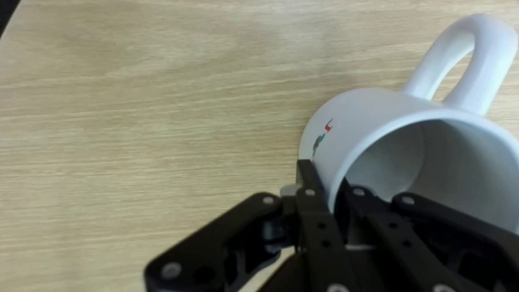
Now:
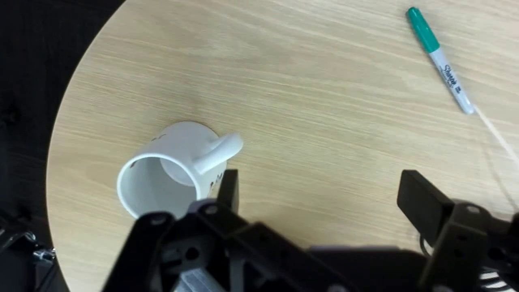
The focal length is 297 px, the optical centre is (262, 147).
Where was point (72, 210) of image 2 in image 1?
out of view
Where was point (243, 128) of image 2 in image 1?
[240, 168]
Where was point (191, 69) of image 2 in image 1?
[134, 101]
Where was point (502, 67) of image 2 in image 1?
out of view
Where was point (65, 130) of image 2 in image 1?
out of view
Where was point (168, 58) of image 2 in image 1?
[94, 93]
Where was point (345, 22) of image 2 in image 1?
out of view
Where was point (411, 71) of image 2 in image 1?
[478, 0]
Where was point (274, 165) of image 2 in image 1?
hidden
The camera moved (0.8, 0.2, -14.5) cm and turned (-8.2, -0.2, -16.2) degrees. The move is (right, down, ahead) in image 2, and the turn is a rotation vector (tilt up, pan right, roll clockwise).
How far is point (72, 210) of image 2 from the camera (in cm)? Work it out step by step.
Same point in image 1: out of view, so can't triangulate
Depth ≈ 45.6 cm
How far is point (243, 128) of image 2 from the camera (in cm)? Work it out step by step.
Same point in image 1: (240, 168)
Lens distortion: small
With the camera's turn undone = (240, 168) rotated by (8.2, 0.2, 16.2) degrees = (242, 119)
Parallax in y = 119 - 128 = -9 px, too small to triangulate
Depth ≈ 38.3 cm
